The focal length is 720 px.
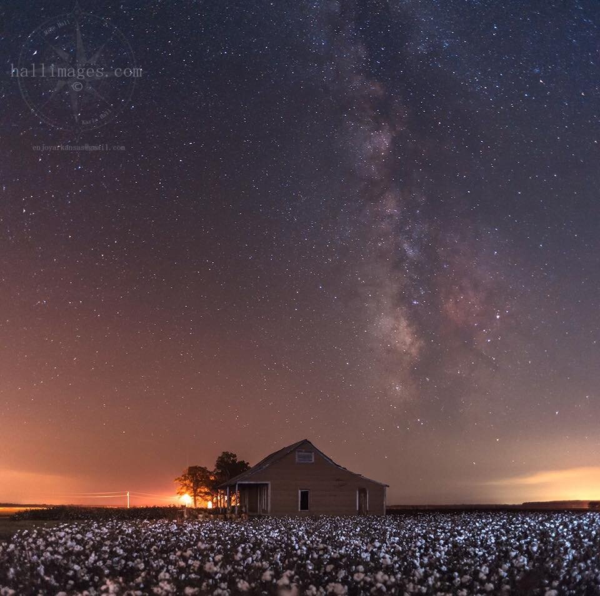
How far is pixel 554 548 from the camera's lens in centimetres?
1666

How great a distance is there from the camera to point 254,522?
32.3m

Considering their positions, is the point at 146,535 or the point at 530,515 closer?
the point at 146,535

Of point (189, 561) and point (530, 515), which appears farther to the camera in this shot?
point (530, 515)

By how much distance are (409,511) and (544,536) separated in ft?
134

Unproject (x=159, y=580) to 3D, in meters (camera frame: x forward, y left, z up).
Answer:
(11.19, 2.19, -4.39)

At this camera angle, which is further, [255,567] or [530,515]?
[530,515]

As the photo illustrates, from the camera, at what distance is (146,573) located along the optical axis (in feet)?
40.1

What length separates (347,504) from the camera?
4956 centimetres

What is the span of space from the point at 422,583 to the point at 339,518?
30966 mm

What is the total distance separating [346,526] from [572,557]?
12800 mm

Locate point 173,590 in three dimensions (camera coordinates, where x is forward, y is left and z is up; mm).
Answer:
(9656, 1698, -3921)

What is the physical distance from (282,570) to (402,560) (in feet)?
9.38

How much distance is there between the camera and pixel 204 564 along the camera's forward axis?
12.3 meters

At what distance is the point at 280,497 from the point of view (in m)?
47.8

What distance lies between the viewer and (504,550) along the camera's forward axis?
15.9 metres

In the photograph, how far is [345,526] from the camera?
2648 centimetres

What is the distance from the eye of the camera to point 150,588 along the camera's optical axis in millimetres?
11109

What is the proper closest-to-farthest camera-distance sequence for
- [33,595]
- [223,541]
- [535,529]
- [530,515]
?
[33,595]
[223,541]
[535,529]
[530,515]

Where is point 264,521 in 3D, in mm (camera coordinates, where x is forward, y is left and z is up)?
(35250, 1730, -10946)

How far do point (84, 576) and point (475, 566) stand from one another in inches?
264

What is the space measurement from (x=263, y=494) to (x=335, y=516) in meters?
6.90

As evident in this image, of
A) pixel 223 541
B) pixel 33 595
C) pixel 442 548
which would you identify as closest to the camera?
pixel 33 595
